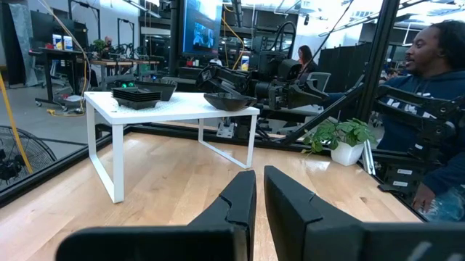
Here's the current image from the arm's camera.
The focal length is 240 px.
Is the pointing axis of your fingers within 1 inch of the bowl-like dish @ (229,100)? no
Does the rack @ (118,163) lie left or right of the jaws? Left, that's it.
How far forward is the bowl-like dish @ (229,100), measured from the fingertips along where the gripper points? The bowl-like dish @ (229,100) is 39.4 centimeters ahead.
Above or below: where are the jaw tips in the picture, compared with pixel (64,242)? The jaw tips appear above pixel (64,242) in the picture.
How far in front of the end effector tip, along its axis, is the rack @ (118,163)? Something like 24.1 centimeters.
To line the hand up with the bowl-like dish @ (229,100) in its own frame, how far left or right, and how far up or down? Move 2.3 centimeters to the left and 5.0 centimeters down.
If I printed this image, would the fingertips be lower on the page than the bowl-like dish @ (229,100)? Yes.
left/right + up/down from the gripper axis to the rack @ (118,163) The in-plane displacement from the gripper axis to the rack @ (118,163) amounts to 19.7 centimeters to the left and 12.0 centimeters down.
